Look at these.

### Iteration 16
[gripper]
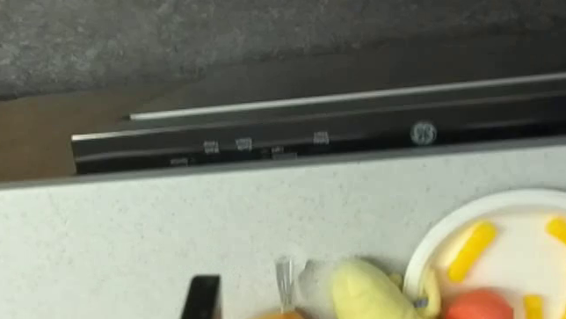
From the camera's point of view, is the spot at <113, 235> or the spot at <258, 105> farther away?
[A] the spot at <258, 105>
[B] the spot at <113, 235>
A
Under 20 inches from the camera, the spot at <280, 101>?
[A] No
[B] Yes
A

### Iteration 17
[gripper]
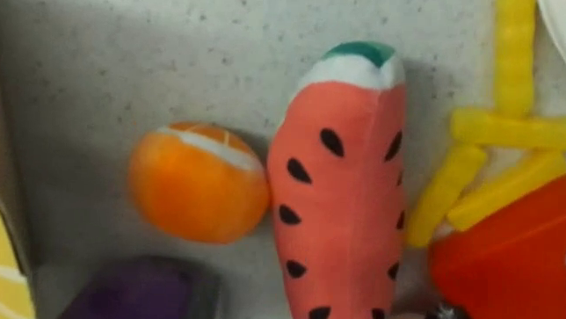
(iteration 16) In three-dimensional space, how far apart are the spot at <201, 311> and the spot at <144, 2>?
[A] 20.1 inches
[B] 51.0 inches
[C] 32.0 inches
B

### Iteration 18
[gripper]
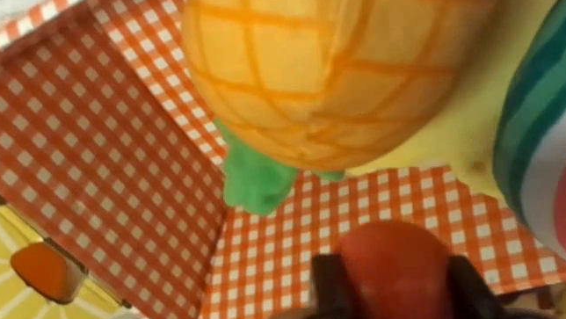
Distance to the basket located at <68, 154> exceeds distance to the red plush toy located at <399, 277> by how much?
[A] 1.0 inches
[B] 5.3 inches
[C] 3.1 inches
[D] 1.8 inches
B
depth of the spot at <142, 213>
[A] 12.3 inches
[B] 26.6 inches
A
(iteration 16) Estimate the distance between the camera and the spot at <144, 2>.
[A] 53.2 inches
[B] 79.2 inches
A
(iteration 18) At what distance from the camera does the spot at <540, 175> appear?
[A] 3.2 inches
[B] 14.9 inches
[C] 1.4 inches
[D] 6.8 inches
D
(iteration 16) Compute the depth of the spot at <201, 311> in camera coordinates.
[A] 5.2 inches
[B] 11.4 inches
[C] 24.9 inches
A
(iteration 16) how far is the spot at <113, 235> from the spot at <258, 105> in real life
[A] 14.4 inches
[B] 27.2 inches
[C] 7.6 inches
C
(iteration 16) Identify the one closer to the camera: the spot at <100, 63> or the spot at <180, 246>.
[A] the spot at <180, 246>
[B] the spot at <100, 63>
A
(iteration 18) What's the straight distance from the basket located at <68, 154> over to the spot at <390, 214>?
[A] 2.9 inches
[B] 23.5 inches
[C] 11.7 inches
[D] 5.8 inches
D
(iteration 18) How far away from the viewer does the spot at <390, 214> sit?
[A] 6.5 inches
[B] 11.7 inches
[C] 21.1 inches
B
